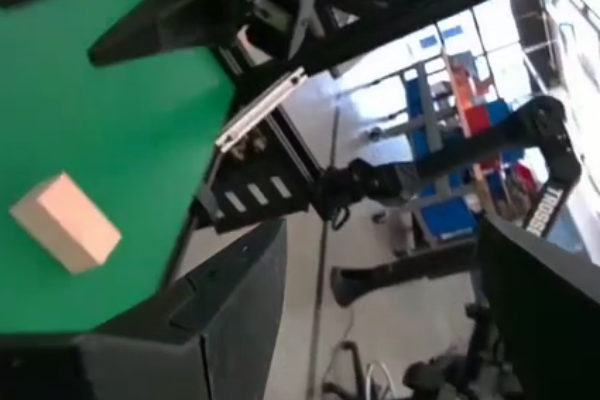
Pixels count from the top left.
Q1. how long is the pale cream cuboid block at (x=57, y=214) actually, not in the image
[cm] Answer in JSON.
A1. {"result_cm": 7}

